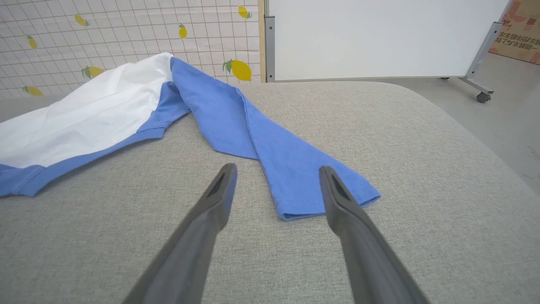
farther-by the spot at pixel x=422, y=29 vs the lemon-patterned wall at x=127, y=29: 23.9 cm
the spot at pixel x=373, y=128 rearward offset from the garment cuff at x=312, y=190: 9.5 cm
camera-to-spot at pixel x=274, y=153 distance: 23.6 cm
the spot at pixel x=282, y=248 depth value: 16.7 cm
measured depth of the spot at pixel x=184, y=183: 21.3 cm
